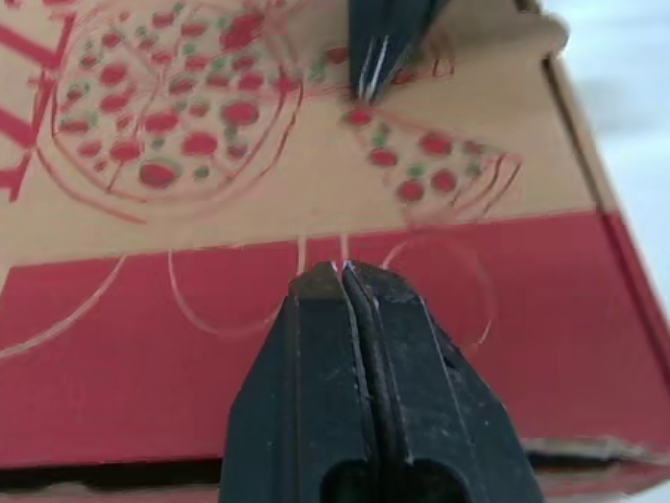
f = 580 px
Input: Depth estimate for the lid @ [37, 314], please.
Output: 4.5 inches.
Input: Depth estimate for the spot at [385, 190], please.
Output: 4.9 inches.
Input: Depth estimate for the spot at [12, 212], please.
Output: 5.4 inches.
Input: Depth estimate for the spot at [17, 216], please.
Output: 5.3 inches.
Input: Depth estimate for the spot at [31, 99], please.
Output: 6.2 inches.
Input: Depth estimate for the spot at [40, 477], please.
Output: 4.0 inches.
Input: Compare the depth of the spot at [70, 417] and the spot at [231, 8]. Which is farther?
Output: The spot at [231, 8].
